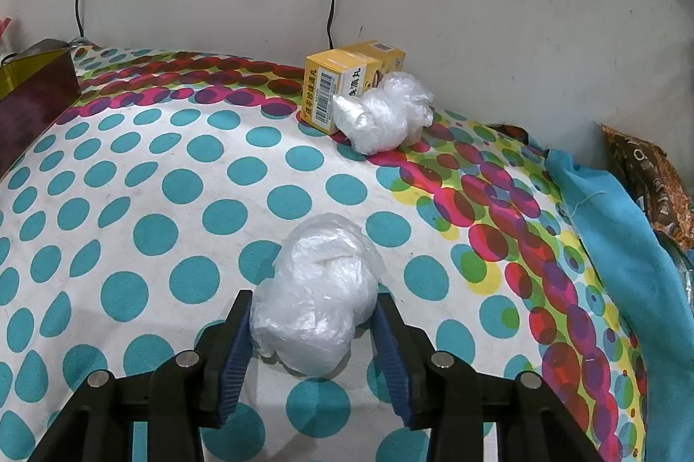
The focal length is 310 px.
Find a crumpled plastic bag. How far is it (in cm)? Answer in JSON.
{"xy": [316, 293], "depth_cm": 9.6}
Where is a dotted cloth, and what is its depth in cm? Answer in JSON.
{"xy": [165, 233], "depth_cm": 14.2}
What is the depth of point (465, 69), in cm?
22.8
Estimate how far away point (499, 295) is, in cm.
13.8
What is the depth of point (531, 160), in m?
0.228
